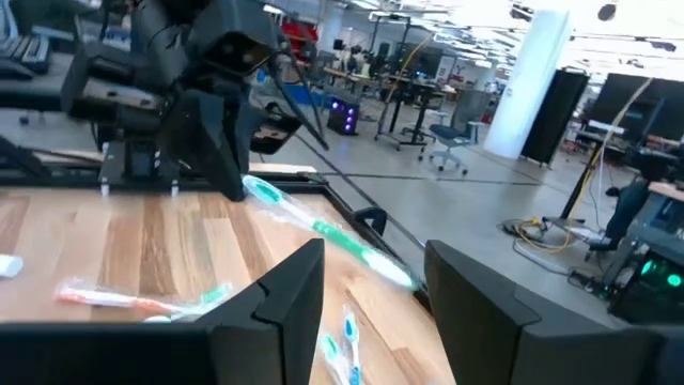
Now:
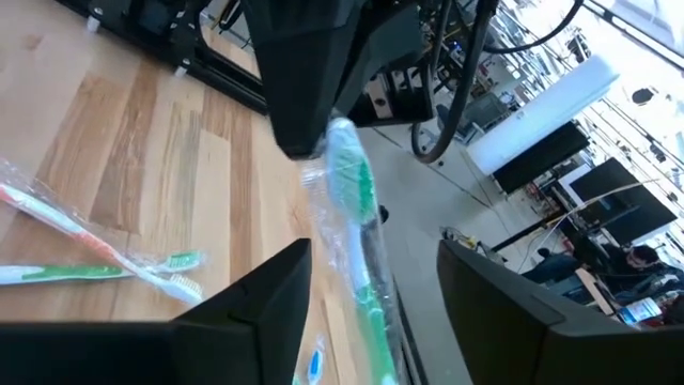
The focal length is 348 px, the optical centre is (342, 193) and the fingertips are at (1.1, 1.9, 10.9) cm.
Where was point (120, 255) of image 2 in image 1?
[166, 305]
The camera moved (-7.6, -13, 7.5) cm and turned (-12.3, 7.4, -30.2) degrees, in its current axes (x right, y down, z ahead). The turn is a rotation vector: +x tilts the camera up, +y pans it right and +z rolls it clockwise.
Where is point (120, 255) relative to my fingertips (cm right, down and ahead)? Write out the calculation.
In image 1: (166, 305)
Lens distortion: small
Corrected for the turn = (166, 305) rotated by (12.3, -7.4, 30.2) degrees = (94, 115)
Shift in y = 115 - 255 = -140 px
Pixels from centre = 115 - 193 = -78 px
Depth = (focal length × move down - pixels from centre × move ahead) / shift = (348 × (-13) - (-78) × 7.5) / (-140) = (-4524 - (-585)) / (-140) = -3939 / (-140) = 28.1 cm
Right of the camera ≈ -18.1 cm
Down from the camera ≈ 5.0 cm
From the fingertips = (right, down, depth) - fingertips = (-18.1, 5.0, 28.1) - (1.1, 1.9, 10.9) = (-19.2, 3.1, 17.2) cm
Would the fingertips close on that exact spot? no
